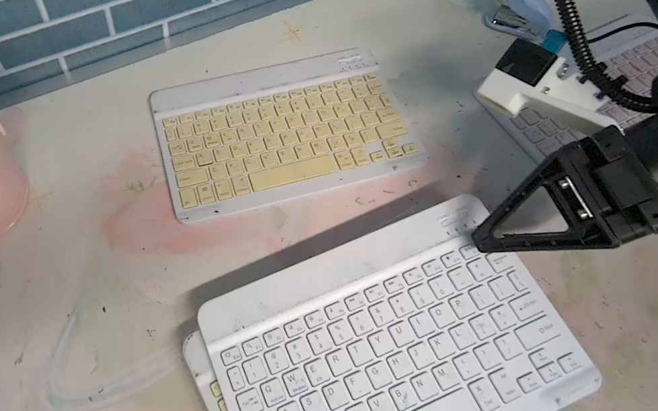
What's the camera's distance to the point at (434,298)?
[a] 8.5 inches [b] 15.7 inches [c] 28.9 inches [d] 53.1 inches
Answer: b
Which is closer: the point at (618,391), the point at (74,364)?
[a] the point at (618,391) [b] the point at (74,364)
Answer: b
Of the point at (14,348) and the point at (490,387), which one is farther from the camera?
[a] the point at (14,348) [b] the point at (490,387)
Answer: b
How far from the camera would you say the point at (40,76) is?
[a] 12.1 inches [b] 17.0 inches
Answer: b
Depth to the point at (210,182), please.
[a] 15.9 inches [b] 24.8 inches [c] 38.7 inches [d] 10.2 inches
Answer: a
